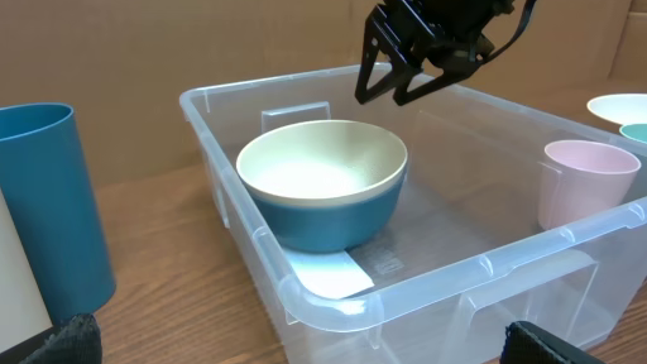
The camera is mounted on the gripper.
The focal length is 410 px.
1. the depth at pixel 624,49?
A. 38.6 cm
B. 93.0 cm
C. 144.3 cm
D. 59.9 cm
B
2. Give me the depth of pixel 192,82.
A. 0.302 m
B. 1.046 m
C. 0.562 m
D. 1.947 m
C
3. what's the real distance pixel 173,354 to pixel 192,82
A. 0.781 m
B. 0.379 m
B
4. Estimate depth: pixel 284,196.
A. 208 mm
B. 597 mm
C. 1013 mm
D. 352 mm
D
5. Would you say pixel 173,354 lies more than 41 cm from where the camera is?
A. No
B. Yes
A
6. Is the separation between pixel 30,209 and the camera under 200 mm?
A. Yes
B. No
B
